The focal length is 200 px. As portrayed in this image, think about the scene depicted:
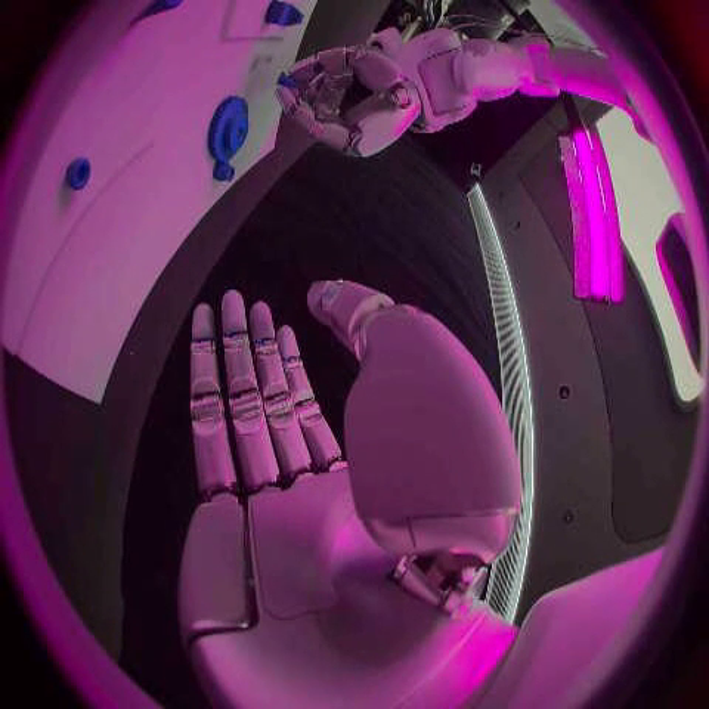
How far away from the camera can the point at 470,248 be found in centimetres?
178.3

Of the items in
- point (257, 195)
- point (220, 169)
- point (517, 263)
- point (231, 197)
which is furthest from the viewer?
point (517, 263)

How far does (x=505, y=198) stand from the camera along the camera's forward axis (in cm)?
163.4

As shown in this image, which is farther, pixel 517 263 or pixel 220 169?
pixel 517 263

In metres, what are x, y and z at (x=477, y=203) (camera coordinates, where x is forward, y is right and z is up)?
(2.058, 1.729, 1.639)

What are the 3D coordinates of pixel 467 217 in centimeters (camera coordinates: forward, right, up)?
(197.2, 144.5, 134.5)

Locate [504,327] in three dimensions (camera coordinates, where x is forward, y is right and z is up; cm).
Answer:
(174.7, 165.8, 23.5)

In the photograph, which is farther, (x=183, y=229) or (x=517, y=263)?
(x=517, y=263)

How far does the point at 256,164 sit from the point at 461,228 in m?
2.201

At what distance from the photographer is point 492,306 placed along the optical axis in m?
1.844

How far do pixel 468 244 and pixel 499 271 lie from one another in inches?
18.56

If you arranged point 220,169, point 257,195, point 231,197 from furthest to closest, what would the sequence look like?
point 257,195 → point 231,197 → point 220,169

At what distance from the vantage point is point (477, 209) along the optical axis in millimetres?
2060

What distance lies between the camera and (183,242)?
16.7cm

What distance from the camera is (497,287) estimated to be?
1846 millimetres

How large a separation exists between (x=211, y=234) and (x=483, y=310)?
210.3 cm

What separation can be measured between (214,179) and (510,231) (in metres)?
2.616

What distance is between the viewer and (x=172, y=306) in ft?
0.622

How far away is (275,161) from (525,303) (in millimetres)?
2239

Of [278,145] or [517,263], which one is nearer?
[278,145]

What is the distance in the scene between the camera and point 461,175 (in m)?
2.030

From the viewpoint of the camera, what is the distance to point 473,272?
5.561ft

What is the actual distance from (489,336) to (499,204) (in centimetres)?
138.6
